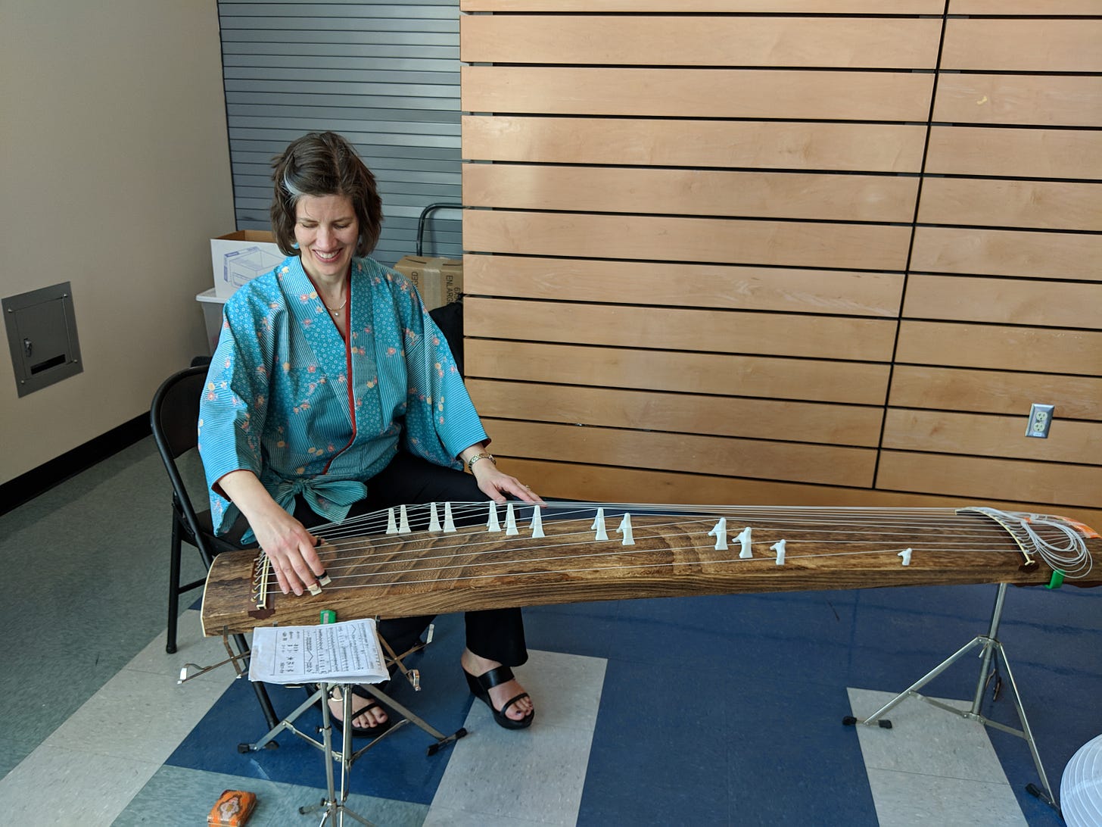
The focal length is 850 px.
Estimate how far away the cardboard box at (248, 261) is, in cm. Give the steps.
Edge pixels: (211, 256), (285, 256)
True size ≈ 31.7 cm
Size in pixels = 285 - 211 = 74 px
Distance from the camera = focal length × true size / size in pixels = 850 × 31.7 / 74 = 364.1 cm
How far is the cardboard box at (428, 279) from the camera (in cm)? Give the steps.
Edge pixels: (393, 267), (462, 267)
True size ≈ 28.9 cm
Size in pixels = 462 - 393 = 69 px
Distance from the camera = focal length × true size / size in pixels = 850 × 28.9 / 69 = 356.0 cm
